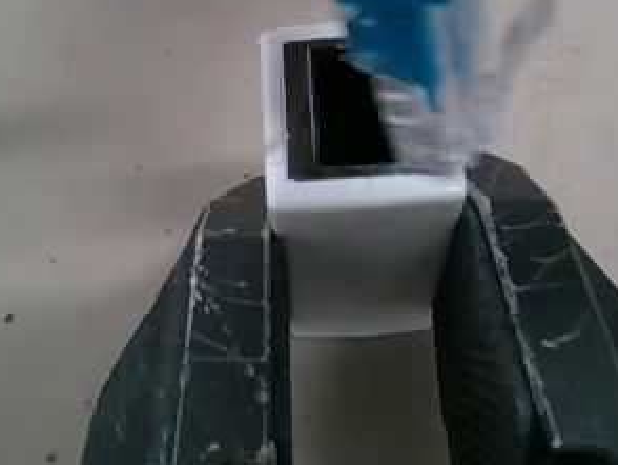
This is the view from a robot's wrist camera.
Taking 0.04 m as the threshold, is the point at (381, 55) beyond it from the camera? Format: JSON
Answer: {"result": true}
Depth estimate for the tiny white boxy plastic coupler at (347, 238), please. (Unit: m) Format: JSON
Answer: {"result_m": 0.081}
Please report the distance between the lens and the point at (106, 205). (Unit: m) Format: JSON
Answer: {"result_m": 0.116}
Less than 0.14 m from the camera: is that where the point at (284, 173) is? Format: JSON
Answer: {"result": true}
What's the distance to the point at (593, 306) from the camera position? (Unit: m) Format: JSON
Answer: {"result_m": 0.068}
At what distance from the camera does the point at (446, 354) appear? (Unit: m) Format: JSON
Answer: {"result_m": 0.084}
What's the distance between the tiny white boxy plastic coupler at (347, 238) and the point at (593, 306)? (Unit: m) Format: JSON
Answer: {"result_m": 0.024}
